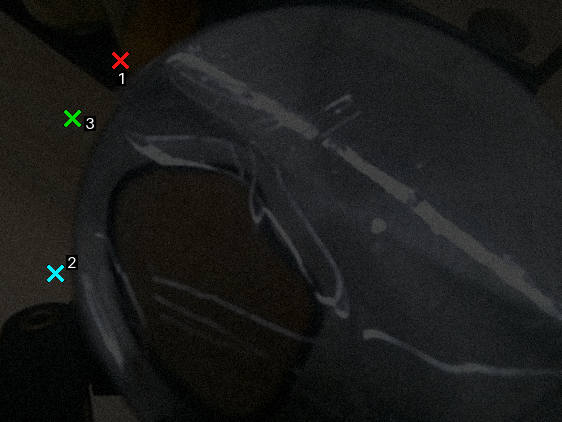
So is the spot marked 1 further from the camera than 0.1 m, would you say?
Yes

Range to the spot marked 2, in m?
About 0.217 m

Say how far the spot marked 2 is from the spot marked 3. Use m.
About 0.110 m

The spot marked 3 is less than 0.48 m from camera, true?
Yes

